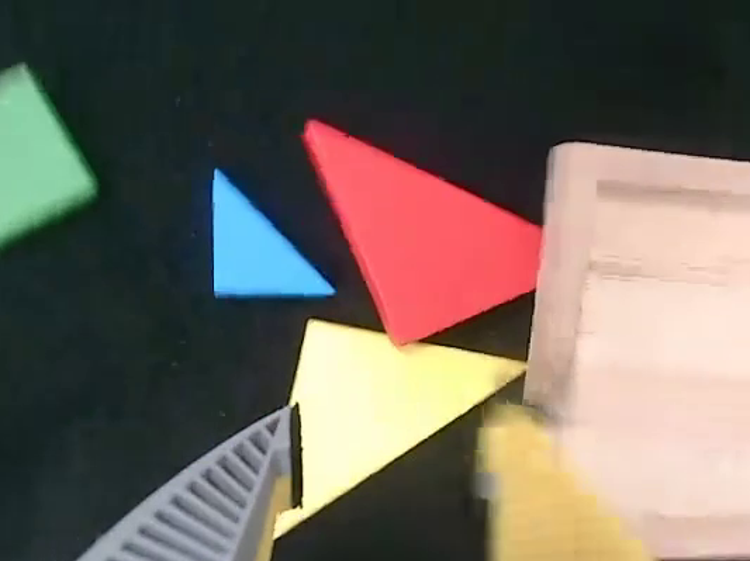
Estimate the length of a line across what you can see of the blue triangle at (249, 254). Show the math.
Real span ≈ 2.5 cm
Endpoints: (214, 288), (276, 229)
Span in pixels = √((276 − 214)² + (288 − 229)²) = 86 px
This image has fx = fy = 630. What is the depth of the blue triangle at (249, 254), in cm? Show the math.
Distance from the camera = focal length × real span / span in pixels = 630 × 2.5 / 86 = 18.3 cm
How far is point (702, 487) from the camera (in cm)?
19.8
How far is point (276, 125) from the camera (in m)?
0.196
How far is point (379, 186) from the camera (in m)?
0.190
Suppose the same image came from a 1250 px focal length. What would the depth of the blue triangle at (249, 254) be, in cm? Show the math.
Distance from the camera = focal length × real span / span in pixels = 1250 × 2.5 / 86 = 36.3 cm
